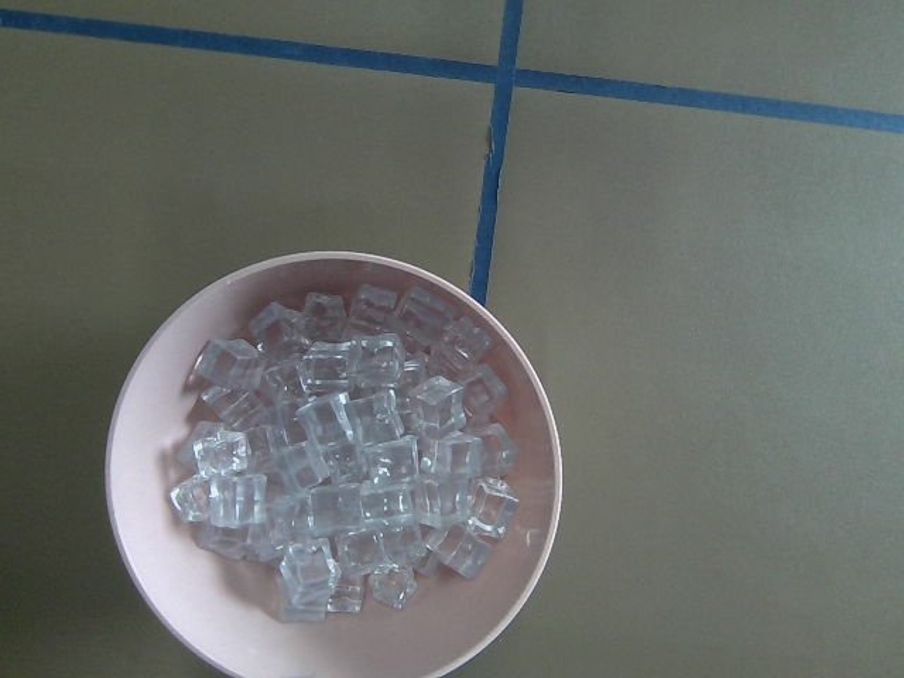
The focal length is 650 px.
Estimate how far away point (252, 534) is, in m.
0.33
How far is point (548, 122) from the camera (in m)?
0.37
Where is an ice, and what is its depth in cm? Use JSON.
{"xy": [230, 363], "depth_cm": 32.5}
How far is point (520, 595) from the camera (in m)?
0.29
